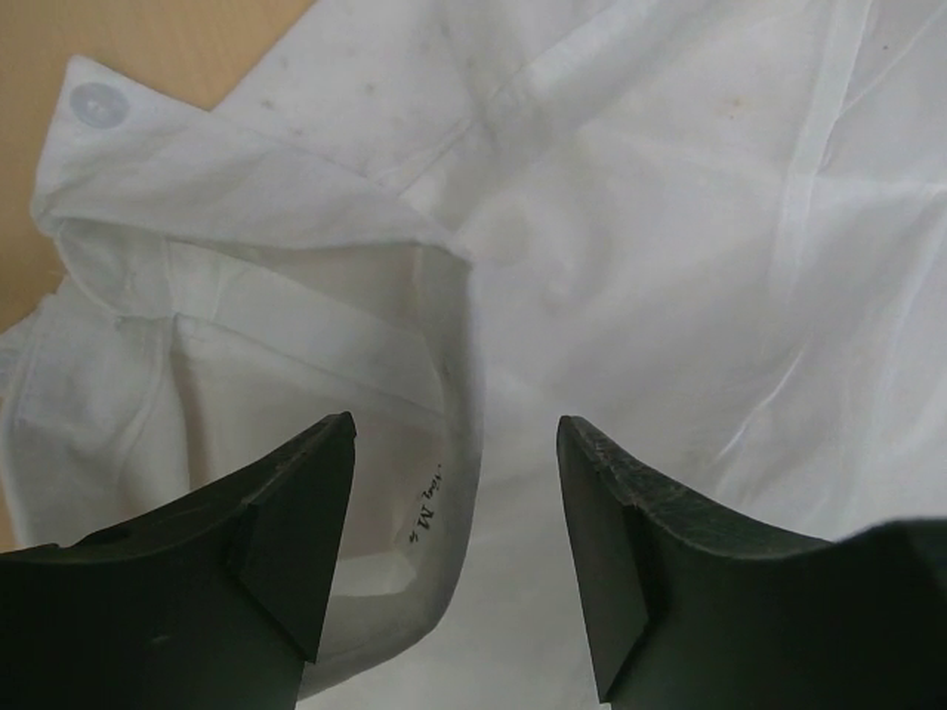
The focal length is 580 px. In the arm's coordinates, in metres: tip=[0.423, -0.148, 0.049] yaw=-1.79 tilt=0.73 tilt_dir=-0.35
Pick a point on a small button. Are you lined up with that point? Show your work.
Small button: at (99, 104)
Where the gripper would land if lowered vertically: (449, 408)
Error right in the picture ≈ -0.090 m
Error up in the picture ≈ 0.082 m
Picture right, in the arm's axes = (cos(yaw), sin(yaw)) = (cos(-1.79), sin(-1.79)) = (-0.217, -0.976)
Picture up, in the arm's axes = (-sin(yaw), cos(yaw)) = (0.976, -0.217)
Move = error right × picture right + error up × picture up = -0.090 × (-0.217, -0.976) + 0.082 × (0.976, -0.217) = (0.100, 0.070) m
New position = tip + move = (0.423, -0.148) + (0.100, 0.070) = (0.523, -0.078) m
Distance to move = √(0.100² + 0.070²) = 0.122 m
Lined up (within 0.02 m)? 0.122 ≥ 0.02, so no
